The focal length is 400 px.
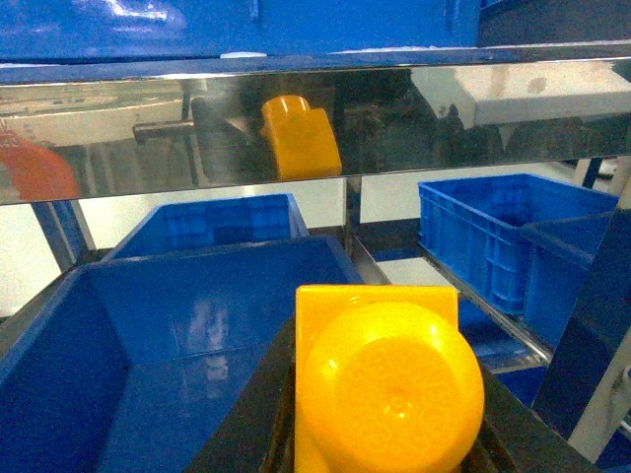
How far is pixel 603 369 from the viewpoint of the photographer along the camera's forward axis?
253mm

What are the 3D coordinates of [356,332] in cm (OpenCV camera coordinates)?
(0.5, 1.5, 6.7)

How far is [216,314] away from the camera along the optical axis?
590mm

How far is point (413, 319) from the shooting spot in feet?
0.220

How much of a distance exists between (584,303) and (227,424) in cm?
27.0

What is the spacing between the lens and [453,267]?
0.885 meters

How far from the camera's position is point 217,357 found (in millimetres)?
599

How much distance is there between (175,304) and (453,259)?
0.589 meters

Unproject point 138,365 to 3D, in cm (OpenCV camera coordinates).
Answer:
(-27.3, 17.8, 58.8)

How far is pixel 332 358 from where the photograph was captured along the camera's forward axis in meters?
0.066

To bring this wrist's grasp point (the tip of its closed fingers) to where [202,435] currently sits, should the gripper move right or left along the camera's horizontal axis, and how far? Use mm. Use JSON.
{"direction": "left", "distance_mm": 154}

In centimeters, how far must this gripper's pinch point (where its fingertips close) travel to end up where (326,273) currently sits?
45.9

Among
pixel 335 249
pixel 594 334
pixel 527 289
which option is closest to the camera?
pixel 594 334

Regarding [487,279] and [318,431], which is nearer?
[318,431]

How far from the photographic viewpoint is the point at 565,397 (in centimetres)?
28.6

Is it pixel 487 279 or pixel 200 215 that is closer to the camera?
pixel 487 279

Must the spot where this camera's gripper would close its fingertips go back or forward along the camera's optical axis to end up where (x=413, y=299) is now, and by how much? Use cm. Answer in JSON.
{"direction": "back", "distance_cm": 2.5}

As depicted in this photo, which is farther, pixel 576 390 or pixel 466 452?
pixel 576 390

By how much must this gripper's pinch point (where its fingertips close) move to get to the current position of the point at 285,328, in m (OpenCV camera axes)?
(-0.016, -0.006, -0.021)

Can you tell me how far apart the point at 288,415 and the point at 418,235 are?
1.018 m

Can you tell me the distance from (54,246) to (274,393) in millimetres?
1034

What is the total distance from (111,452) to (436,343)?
1.721ft

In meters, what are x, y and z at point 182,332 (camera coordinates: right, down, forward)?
(-0.207, 0.129, 0.588)

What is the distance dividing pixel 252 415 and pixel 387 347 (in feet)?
0.080

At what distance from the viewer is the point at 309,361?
2.69 inches

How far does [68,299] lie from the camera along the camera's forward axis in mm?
468

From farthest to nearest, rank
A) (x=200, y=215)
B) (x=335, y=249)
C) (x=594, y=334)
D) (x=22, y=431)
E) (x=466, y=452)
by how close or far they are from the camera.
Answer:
(x=200, y=215)
(x=335, y=249)
(x=22, y=431)
(x=594, y=334)
(x=466, y=452)
